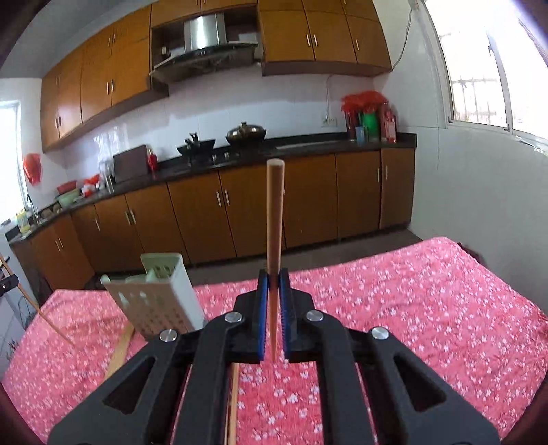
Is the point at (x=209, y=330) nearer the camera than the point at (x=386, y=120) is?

yes

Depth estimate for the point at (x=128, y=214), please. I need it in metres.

1.34 m

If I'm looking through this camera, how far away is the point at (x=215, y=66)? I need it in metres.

1.38 m

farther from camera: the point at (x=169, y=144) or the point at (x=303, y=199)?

the point at (x=169, y=144)

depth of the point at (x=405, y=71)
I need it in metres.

1.15 m

